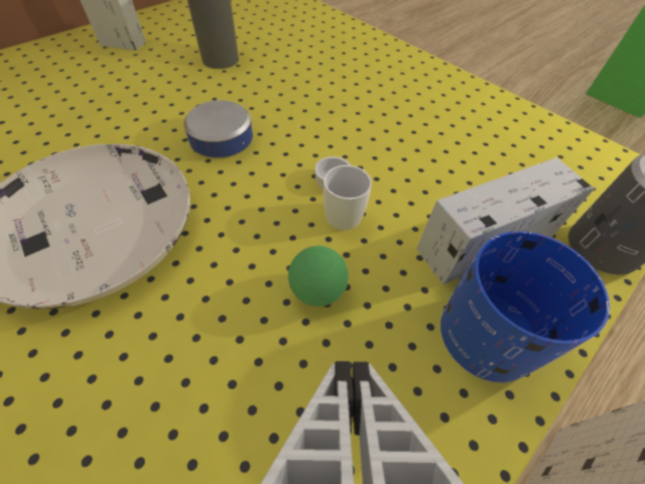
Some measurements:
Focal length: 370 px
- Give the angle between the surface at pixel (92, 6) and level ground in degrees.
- 90°.
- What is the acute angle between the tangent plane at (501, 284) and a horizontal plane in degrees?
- 88°.
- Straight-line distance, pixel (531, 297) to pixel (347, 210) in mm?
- 192 millimeters.
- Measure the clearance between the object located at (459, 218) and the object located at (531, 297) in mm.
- 15 millimeters.
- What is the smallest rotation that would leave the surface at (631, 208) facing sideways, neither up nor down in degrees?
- 0°.
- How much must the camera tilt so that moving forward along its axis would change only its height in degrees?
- 36°.
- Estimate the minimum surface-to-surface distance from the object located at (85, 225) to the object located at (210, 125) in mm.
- 43 millimeters.
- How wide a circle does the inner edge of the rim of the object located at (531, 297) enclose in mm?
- 90 millimeters.
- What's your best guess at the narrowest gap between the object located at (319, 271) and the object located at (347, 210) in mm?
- 50 millimeters.
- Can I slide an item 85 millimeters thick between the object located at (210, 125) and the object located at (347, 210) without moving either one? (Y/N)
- Y.
